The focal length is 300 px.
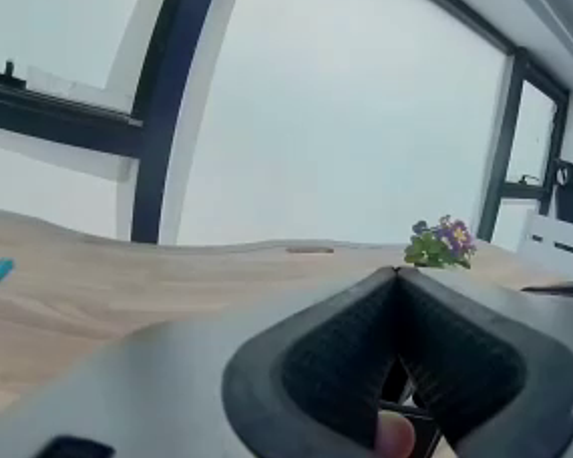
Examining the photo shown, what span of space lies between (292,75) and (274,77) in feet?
0.204

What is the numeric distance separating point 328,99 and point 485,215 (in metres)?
1.174

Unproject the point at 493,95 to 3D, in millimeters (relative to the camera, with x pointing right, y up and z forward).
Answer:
(1111, 683, 1269)

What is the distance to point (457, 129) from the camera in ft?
4.117

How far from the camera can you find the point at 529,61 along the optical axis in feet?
3.927

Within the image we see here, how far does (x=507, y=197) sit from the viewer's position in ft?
5.167

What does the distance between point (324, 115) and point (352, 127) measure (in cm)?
12.7

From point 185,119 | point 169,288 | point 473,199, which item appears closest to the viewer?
point 169,288

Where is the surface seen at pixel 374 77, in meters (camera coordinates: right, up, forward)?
(0.313, 0.562, 1.003)

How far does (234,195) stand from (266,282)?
0.499 m

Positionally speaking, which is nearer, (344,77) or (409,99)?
(344,77)

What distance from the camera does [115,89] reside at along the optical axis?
2.556ft

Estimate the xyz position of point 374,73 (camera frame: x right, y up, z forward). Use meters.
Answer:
(0.311, 0.576, 0.995)

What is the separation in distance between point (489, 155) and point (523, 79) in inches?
20.65

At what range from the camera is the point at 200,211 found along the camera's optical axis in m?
1.007

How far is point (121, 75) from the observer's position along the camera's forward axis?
2.517 ft

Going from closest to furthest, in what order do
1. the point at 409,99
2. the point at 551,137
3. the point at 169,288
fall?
the point at 169,288 → the point at 409,99 → the point at 551,137

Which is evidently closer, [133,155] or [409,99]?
[133,155]

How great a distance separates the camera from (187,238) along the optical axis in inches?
40.45

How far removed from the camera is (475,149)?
4.453 feet

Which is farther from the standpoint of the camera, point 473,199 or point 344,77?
point 473,199

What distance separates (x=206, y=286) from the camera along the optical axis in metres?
0.536

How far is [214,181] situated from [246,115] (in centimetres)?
23.0
